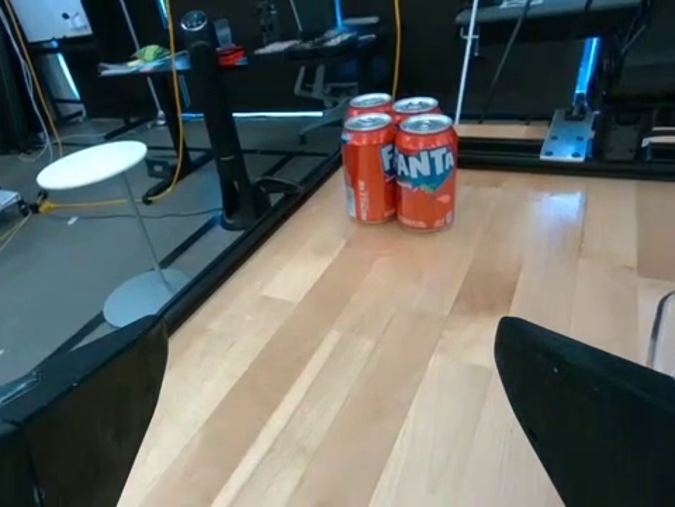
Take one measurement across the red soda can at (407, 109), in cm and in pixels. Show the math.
True size ≈ 5.4 cm
Opposite edges: (391, 114), (436, 101)
Size in the image = √((436 − 391)² + (114 − 101)²) = 47 px
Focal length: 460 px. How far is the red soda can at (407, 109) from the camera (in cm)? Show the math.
Depth = focal length × true size / size in the image = 460 × 5.4 / 47 = 52.9 cm
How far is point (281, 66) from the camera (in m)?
2.54
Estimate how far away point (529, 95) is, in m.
0.99
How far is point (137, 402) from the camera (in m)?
0.09
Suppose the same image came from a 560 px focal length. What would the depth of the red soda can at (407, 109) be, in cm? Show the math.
Depth = focal length × true size / size in the image = 560 × 5.4 / 47 = 64.3 cm
